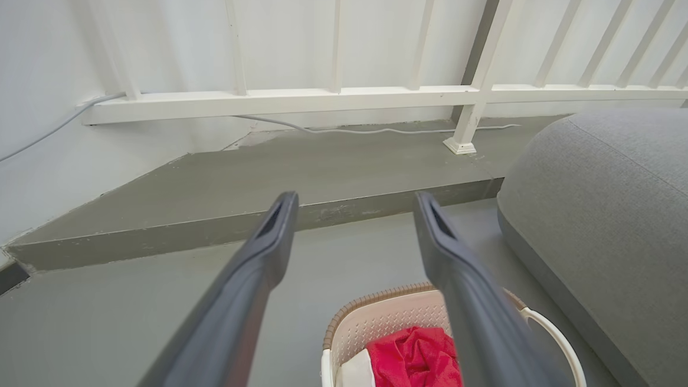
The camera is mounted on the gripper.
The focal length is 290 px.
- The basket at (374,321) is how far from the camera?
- About 39 centimeters
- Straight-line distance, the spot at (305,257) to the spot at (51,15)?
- About 57 centimeters
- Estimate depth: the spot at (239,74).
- About 53 centimeters
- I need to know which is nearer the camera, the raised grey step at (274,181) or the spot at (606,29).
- The raised grey step at (274,181)
